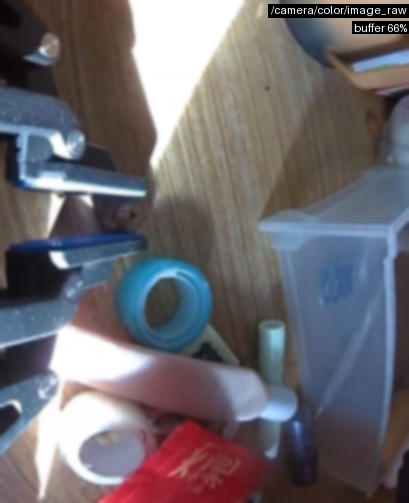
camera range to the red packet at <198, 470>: 12 cm
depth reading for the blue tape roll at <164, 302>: 14 cm
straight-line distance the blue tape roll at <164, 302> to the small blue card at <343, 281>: 9 cm
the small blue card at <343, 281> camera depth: 15 cm
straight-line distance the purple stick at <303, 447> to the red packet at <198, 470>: 12 cm
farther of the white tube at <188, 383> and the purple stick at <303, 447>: The purple stick
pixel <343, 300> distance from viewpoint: 15 cm
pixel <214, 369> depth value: 13 cm
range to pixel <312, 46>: 18 cm
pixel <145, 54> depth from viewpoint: 12 cm
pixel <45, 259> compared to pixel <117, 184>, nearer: Pixel <45, 259>
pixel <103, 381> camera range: 11 cm
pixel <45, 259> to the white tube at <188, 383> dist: 8 cm
